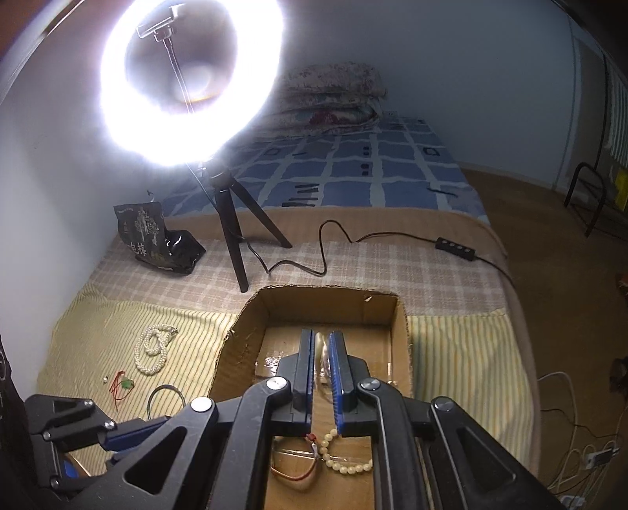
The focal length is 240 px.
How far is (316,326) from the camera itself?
293 millimetres

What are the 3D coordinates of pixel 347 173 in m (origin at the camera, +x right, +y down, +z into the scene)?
(0.087, -0.278, 0.627)

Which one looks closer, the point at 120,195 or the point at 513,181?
the point at 120,195

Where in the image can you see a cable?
(324, 252)

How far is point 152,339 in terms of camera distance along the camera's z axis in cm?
31.7

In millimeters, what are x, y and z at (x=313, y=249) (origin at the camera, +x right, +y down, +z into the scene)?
(-5, -39, 402)

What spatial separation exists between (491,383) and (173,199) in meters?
0.959

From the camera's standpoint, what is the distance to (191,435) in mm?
51

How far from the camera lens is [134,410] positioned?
0.757 ft

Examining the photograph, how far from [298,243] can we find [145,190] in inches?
25.95

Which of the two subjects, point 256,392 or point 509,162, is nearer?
point 256,392

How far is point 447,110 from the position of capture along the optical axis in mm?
1036

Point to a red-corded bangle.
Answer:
[294, 467]

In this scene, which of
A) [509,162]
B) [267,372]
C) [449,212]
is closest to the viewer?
[267,372]

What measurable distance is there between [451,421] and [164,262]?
475 millimetres

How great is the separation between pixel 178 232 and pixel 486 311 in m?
0.503

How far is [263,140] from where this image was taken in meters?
0.951

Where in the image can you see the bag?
(323, 352)

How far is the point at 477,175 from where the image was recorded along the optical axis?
1.210 meters

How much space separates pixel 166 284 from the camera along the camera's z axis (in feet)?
1.304
